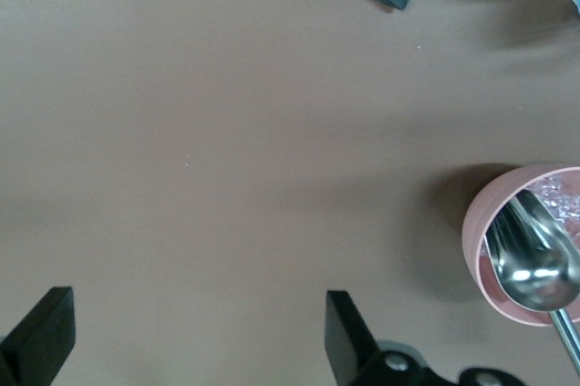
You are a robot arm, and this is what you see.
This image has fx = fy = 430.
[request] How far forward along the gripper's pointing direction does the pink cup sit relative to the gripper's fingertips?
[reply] 31.7 centimeters
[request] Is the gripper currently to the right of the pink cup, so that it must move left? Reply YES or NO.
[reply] NO
